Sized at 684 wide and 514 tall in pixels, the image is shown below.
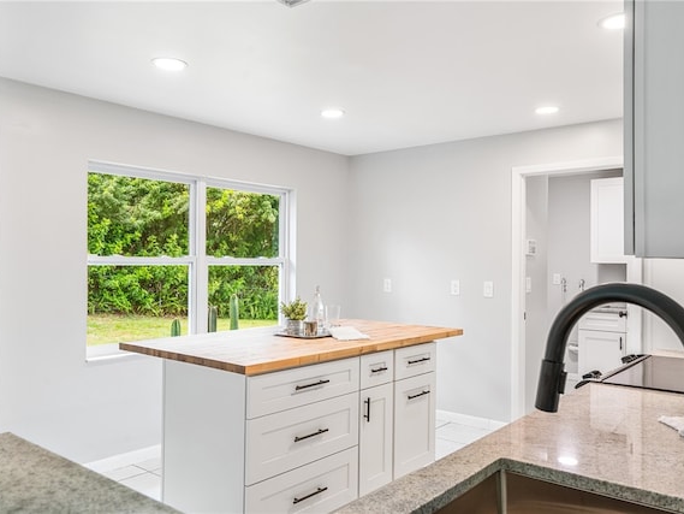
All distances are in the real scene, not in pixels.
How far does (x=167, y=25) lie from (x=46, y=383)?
2109mm

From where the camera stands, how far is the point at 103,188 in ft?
11.9

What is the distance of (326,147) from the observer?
490cm

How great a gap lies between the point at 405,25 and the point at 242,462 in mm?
1884

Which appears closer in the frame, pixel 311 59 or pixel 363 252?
pixel 311 59

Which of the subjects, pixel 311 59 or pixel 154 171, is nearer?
pixel 311 59

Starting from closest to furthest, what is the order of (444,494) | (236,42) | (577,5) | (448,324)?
(444,494), (577,5), (236,42), (448,324)

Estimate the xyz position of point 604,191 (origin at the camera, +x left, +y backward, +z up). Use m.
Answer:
(-2.27, -4.91, 0.56)

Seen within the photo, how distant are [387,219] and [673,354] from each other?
247 centimetres

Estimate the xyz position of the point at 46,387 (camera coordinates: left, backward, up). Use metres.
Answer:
(1.67, -3.23, -0.73)

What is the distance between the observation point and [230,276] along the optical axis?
439 centimetres

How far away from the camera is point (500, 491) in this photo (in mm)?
1284

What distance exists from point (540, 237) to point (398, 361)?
2.25 m

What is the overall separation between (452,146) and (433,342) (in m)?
1.96

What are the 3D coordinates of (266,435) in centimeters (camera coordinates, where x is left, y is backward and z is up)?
(31, -233, -73)

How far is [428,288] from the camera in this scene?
4765 millimetres

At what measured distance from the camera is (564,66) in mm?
2798

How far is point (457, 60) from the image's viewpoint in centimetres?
273

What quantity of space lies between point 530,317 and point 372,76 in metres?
2.52

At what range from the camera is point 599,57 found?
8.71ft

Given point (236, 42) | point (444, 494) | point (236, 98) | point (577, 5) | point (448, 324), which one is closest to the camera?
point (444, 494)

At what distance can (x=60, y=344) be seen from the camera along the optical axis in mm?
3299

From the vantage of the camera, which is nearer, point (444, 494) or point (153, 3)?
point (444, 494)
